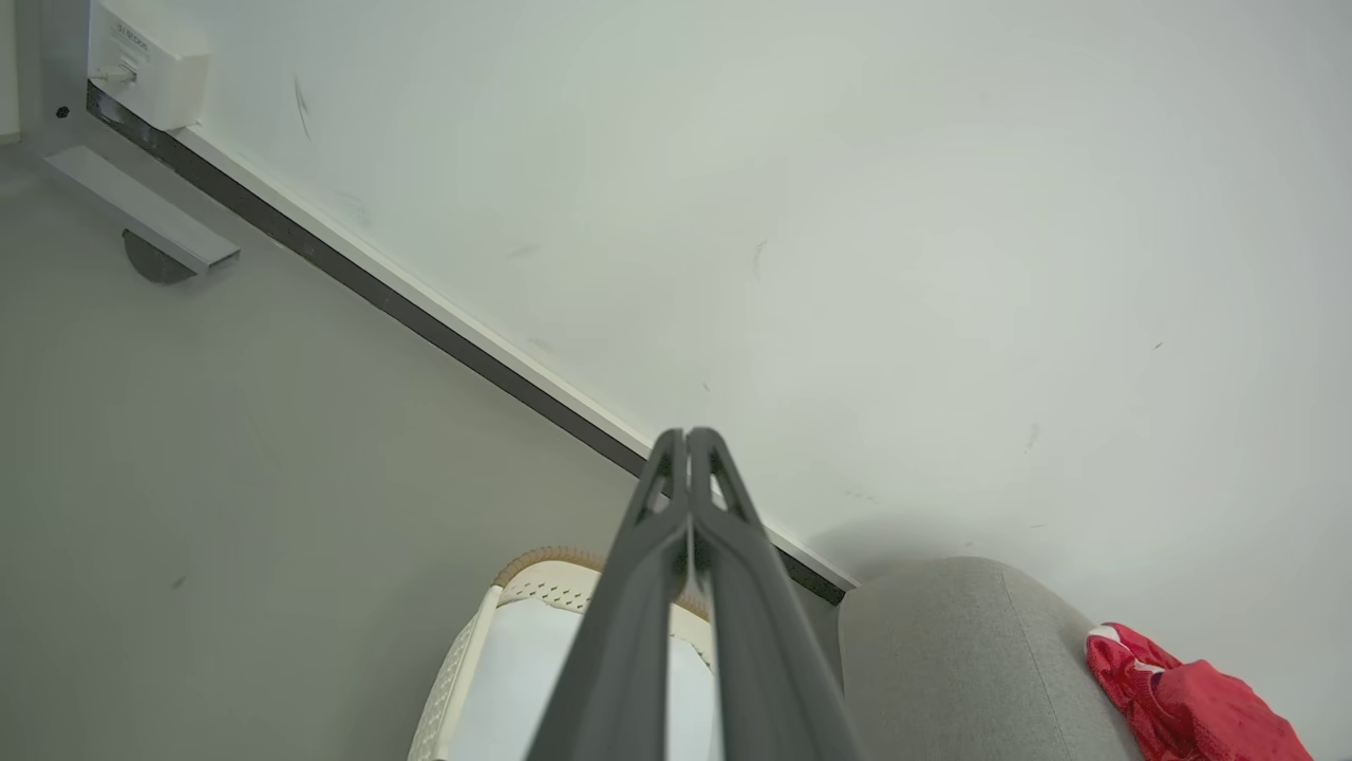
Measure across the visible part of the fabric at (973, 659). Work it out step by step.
True size ≈ 26.4 cm
Opposite edges: (842, 659), (1083, 659)
Size in pixels = 1083 - 842 = 241 px
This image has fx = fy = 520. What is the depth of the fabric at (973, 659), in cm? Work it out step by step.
Distance from the camera = focal length * true size / size in pixels = 520 * 26.4 / 241 = 57.0 cm
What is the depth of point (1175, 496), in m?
0.688
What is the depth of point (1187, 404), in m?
0.604
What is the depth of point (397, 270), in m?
0.637
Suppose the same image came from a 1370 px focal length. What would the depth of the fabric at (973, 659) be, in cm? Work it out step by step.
Distance from the camera = focal length * true size / size in pixels = 1370 * 26.4 / 241 = 150.1 cm
